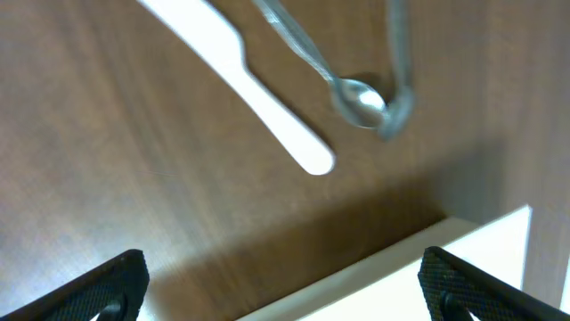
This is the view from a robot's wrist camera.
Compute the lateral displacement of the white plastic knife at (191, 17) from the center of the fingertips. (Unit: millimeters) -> Just about 52 mm left.
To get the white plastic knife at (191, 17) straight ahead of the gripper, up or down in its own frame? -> It's up in the gripper's frame.
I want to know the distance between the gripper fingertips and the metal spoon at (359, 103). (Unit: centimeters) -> That's about 14.8 cm.
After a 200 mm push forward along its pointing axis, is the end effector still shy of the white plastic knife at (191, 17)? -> no
